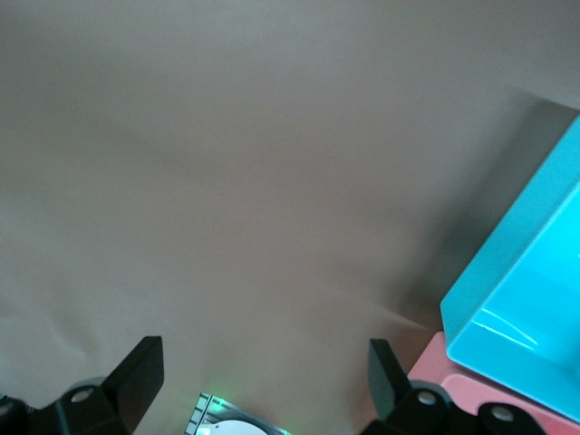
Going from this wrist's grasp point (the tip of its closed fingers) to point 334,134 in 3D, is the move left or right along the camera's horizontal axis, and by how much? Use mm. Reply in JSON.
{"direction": "right", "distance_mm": 66}

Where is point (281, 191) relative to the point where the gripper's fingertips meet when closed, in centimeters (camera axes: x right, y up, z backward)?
(-0.4, 9.8, -32.9)

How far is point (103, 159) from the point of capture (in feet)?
1.731

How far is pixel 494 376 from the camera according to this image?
412 millimetres

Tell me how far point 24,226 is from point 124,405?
2.069 feet

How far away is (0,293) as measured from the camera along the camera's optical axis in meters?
0.663

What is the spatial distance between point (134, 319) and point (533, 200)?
25.02 inches

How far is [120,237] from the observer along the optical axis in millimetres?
571

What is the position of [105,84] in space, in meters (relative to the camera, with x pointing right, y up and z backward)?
(-0.261, 0.188, -0.487)

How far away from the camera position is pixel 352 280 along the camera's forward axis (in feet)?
1.702

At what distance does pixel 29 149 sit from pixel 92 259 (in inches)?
7.81

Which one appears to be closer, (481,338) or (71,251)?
(481,338)

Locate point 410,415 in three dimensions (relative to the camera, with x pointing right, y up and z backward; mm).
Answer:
(33, -55, -97)

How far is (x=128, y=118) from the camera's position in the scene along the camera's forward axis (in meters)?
0.497

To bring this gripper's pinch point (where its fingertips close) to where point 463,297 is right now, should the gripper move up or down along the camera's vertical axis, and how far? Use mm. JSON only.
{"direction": "down", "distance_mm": 41}

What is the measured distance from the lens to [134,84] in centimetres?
47.9

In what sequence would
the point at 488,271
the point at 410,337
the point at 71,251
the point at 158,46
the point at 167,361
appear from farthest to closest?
the point at 167,361 → the point at 71,251 → the point at 410,337 → the point at 158,46 → the point at 488,271

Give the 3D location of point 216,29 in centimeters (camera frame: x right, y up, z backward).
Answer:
(-9.5, 23.8, -43.6)

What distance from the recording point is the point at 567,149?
38.3 cm

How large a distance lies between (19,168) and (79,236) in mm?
141

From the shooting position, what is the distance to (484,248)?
0.457m

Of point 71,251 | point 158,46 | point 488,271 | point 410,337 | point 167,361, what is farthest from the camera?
point 167,361

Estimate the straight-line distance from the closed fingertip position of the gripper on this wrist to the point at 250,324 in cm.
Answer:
43.7

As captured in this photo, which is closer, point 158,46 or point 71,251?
point 158,46

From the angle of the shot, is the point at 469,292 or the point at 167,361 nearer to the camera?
the point at 469,292

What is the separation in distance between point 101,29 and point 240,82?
0.203m
